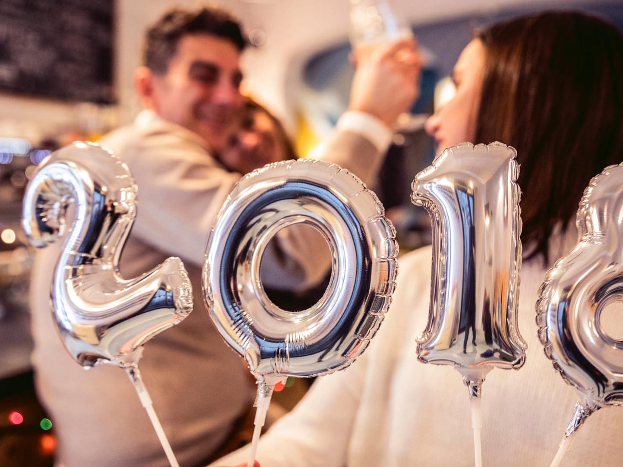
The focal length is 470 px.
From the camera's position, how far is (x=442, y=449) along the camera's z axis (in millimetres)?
601

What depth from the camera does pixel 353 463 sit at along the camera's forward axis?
68cm

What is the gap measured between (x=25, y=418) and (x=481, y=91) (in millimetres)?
1166

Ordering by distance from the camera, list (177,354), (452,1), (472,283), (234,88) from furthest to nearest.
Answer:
(452,1) > (234,88) > (177,354) > (472,283)

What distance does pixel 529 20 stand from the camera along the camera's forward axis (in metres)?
0.62

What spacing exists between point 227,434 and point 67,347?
64 centimetres

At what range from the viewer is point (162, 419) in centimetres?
83

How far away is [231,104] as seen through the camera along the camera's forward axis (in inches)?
46.6

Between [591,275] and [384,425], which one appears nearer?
[591,275]

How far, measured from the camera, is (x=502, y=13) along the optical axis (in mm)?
2274

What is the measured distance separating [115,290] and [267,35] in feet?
11.1

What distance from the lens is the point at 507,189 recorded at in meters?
0.30

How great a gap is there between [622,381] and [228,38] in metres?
1.10

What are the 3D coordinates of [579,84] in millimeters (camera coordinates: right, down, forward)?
(335, -186, 587)

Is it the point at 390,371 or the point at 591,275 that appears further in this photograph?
the point at 390,371

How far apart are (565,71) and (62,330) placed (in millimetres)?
626

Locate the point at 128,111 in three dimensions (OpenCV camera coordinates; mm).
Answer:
(-1063, -706, 2707)

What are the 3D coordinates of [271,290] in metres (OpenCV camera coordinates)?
(-0.10, 0.15, 1.20)

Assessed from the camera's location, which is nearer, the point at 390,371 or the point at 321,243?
the point at 390,371

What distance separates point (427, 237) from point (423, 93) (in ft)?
2.96

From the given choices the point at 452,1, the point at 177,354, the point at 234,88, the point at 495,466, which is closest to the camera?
the point at 495,466

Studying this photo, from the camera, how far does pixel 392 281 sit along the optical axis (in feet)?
1.07

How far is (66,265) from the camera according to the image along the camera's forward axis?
0.38 m
